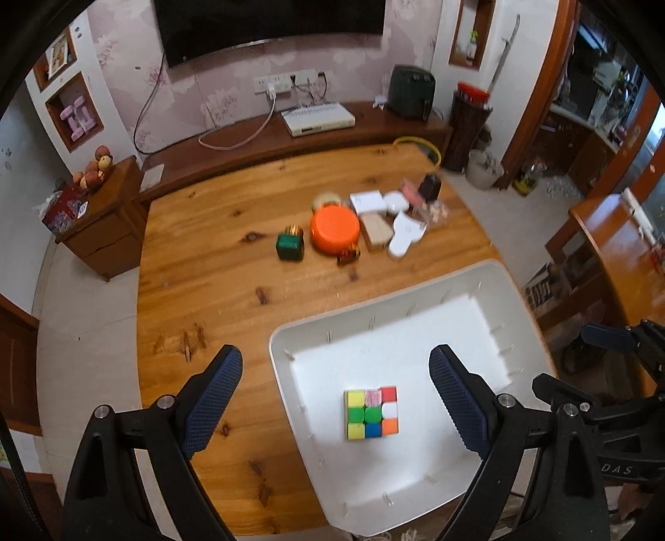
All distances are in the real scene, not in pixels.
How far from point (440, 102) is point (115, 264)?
2164 mm

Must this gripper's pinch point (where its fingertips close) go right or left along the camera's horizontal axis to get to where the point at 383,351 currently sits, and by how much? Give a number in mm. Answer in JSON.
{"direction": "right", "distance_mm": 65}

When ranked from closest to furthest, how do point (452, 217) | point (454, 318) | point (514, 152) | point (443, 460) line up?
point (443, 460)
point (454, 318)
point (452, 217)
point (514, 152)

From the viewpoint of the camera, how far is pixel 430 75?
973 millimetres

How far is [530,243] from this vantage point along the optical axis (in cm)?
123.7

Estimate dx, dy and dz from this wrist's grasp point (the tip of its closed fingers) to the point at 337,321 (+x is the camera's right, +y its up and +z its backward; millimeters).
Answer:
(4, -12, -145)

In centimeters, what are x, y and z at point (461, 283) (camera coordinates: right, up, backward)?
(17.5, -0.7, -31.8)

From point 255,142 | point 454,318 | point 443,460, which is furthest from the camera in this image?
point 255,142

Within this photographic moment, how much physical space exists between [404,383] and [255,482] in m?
0.23

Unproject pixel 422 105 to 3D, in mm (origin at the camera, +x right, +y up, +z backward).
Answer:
(467, 913, -1067)

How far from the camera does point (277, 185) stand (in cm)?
46.8

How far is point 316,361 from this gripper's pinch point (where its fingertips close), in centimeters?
19.7

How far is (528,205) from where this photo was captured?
1.41 metres

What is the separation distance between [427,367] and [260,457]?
24.6 cm

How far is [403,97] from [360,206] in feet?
3.62

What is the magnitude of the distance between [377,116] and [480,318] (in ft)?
4.05

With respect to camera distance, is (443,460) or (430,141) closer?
(443,460)

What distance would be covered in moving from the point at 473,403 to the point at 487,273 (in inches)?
11.56

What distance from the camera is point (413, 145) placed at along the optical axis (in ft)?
1.82

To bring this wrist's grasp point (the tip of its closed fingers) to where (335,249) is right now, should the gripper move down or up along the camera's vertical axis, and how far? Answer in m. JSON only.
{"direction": "up", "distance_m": 0.077}

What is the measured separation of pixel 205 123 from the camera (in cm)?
107.3

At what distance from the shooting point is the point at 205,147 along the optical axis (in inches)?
40.59

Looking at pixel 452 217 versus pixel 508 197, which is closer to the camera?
pixel 452 217

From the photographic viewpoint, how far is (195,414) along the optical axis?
0.07 meters

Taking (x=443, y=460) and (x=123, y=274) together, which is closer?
(x=443, y=460)

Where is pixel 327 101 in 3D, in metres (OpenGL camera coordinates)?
(-0.034, 1.013, -1.214)

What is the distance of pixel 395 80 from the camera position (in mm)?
1027
